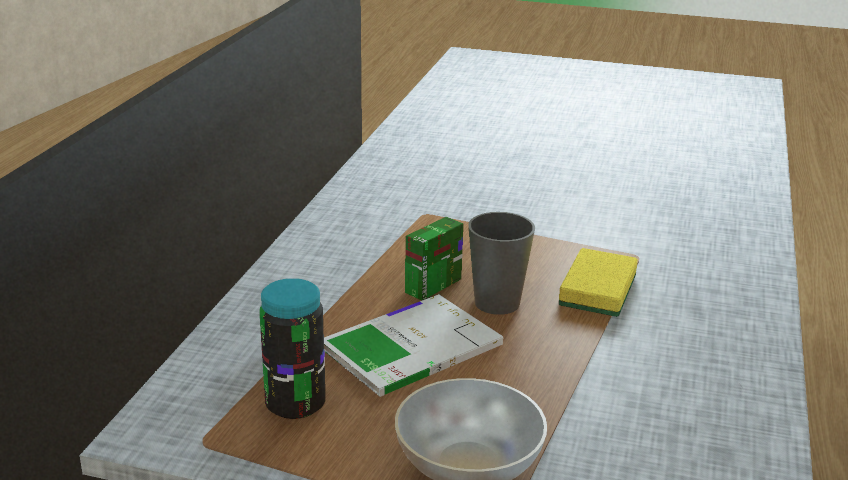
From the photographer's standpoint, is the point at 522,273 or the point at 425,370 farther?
the point at 522,273

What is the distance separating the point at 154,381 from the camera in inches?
43.92

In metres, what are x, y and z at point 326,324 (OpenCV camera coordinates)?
(-0.114, 0.099, 1.219)

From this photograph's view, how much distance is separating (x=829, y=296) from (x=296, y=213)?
1533 mm

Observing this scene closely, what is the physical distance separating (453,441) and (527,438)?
7.4cm

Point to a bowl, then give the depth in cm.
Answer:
[470, 430], 103.3 cm

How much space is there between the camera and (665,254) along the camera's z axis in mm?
1398

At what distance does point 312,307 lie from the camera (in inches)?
39.62

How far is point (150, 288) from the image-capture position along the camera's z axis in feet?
5.014

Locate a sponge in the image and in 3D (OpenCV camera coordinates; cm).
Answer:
(598, 282), at (21.2, 5.2, 126.9)

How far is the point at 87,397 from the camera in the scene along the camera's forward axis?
4.597 feet

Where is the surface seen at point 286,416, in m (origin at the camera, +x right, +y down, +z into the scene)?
(-0.138, 0.178, 1.049)

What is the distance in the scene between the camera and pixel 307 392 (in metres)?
1.040

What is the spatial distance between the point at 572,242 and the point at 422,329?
1.047ft

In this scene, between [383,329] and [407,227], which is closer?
[383,329]

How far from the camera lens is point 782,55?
4.750m

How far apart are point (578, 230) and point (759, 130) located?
548mm

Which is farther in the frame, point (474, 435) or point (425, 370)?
point (425, 370)

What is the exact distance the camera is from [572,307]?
126.1 centimetres
